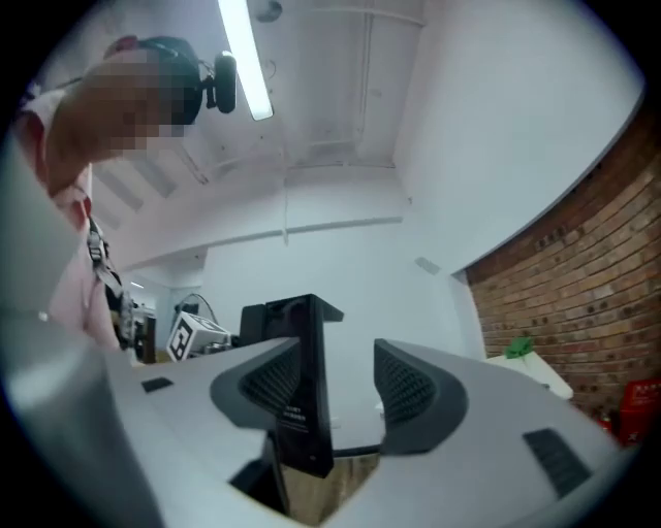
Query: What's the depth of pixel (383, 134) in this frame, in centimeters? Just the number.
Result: 156.3
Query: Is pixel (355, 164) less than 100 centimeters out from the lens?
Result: no
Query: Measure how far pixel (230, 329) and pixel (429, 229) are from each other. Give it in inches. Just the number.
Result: 84.2
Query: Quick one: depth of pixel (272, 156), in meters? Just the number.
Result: 1.841
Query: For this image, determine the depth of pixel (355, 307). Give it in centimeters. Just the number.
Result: 127.1
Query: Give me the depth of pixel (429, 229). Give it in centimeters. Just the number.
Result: 137.1
